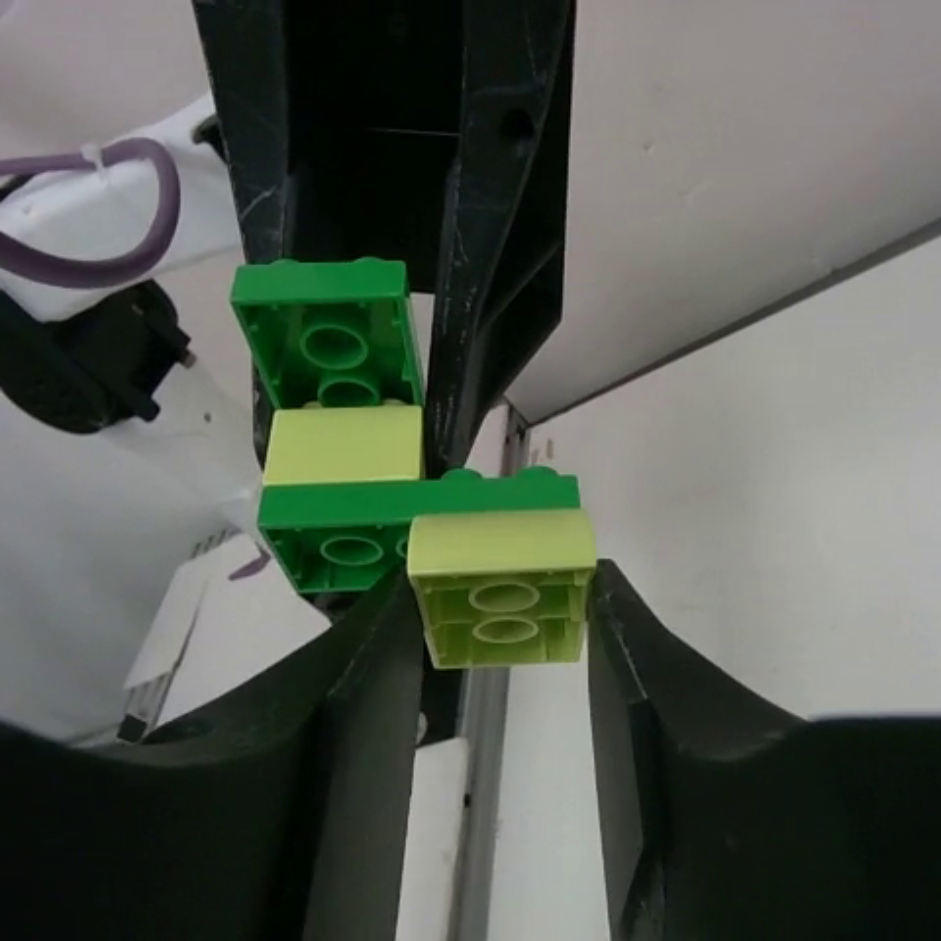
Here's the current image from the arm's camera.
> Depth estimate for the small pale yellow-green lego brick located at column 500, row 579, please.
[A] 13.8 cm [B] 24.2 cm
[A]
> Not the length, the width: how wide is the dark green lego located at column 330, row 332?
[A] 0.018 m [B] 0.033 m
[B]
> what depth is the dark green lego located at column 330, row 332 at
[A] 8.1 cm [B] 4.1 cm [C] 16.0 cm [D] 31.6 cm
[C]
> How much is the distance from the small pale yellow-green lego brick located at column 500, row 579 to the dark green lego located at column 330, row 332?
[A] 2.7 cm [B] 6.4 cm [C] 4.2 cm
[B]
